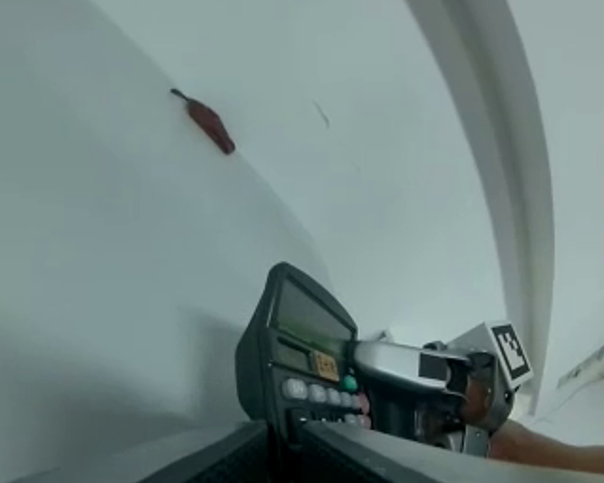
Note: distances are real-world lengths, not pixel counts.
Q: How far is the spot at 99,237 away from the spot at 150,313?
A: around 2.6 inches
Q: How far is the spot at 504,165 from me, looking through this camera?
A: around 29.1 inches
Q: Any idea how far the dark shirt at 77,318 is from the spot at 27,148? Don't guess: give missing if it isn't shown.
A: missing
